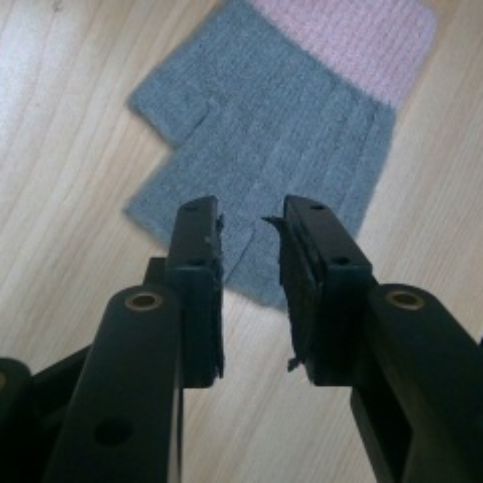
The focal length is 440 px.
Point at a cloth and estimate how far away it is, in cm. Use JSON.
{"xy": [272, 97], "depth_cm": 17.7}
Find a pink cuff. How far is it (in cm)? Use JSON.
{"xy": [367, 37], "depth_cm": 19.4}
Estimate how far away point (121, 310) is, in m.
0.07
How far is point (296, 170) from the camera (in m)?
0.18
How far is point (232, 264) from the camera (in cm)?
17.4
